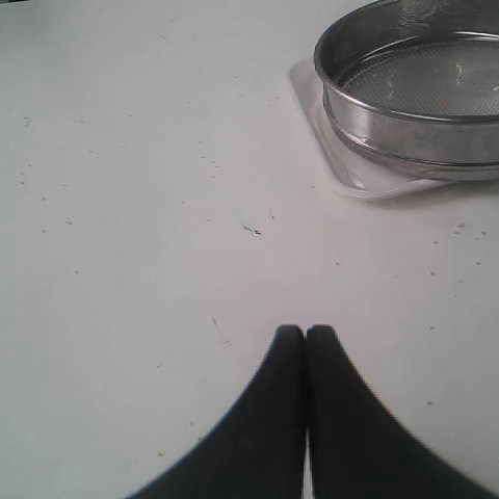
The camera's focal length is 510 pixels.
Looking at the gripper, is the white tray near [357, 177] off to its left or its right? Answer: right
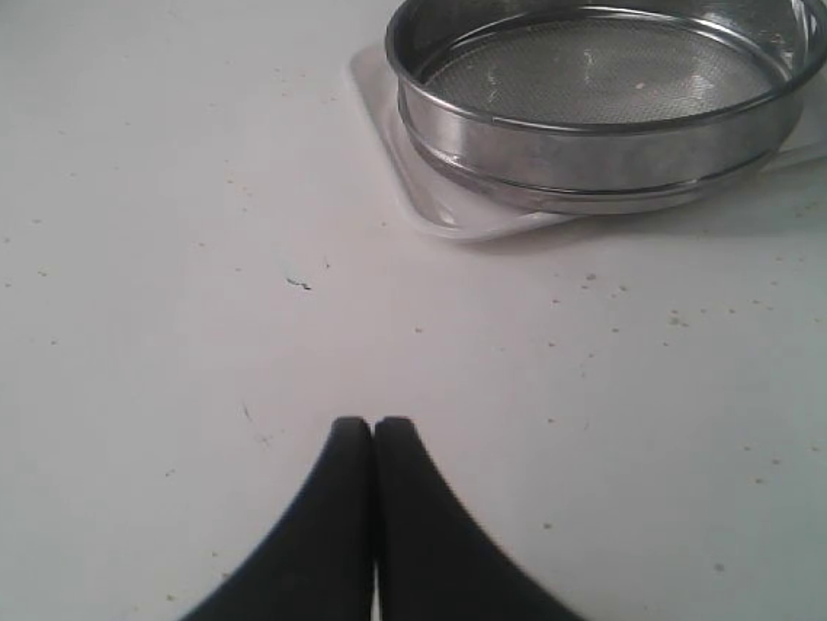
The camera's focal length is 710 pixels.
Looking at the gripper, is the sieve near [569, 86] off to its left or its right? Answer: right
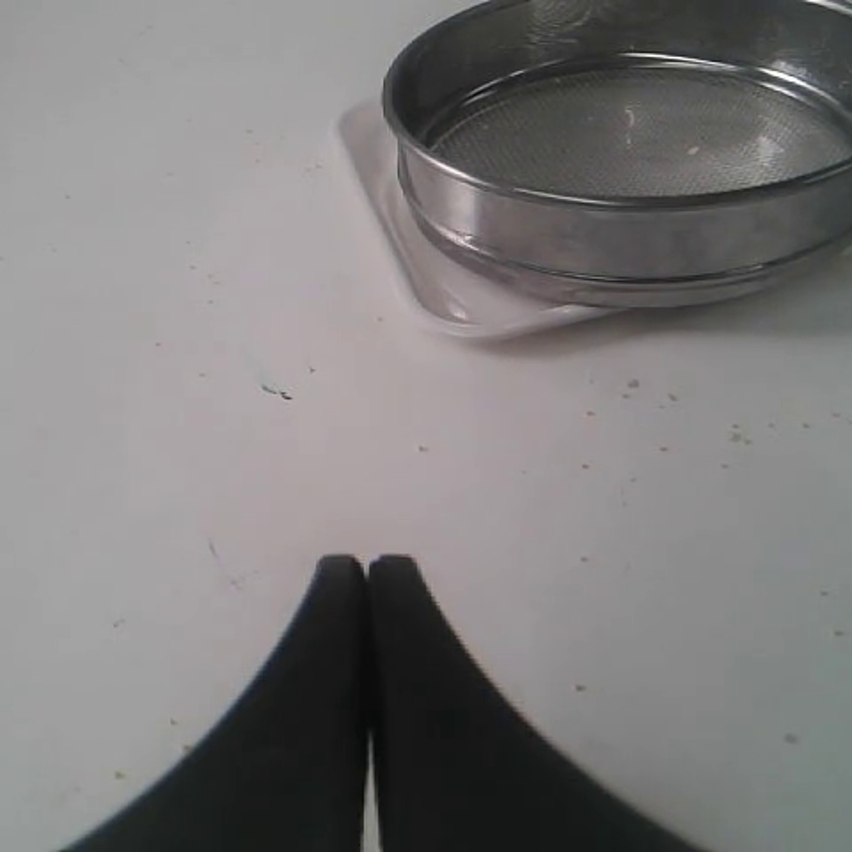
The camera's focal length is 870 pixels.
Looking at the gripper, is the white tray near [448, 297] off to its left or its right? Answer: right
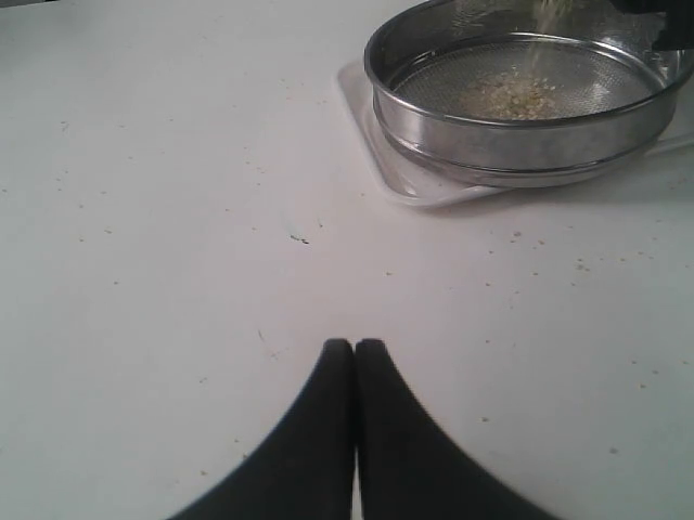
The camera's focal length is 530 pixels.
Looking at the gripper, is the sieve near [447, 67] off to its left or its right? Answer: right
